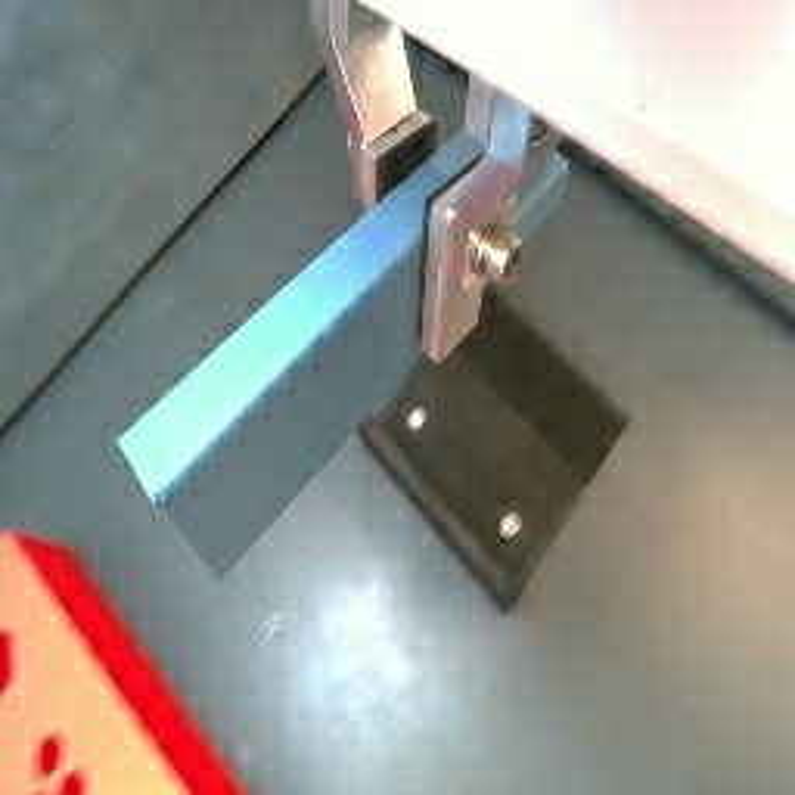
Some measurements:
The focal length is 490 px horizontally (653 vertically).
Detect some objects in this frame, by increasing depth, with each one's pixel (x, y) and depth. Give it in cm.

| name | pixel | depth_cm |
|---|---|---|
| red board with holes | [82, 709] | 25.4 |
| black metal bracket | [498, 442] | 30.5 |

